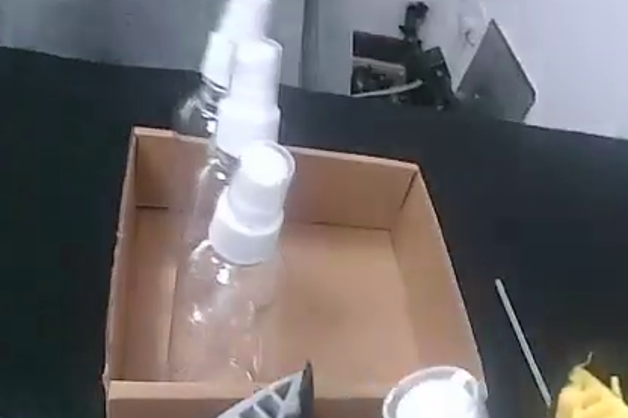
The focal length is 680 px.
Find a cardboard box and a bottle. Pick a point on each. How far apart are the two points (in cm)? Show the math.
Cardboard box: pixel (370, 308), depth: about 38.3 cm
Bottle: pixel (228, 278), depth: about 26.5 cm
Difference in the image plane: about 5.7 cm
Depth difference = 38.3 - 26.5 = 11.8 cm
Distance = sqrt(difference in the image plane^2 + depth difference^2) = sqrt(5.7^2 + 11.8^2) = 13.1 cm
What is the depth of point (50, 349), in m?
0.317
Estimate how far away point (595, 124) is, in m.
1.115
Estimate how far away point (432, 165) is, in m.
0.486
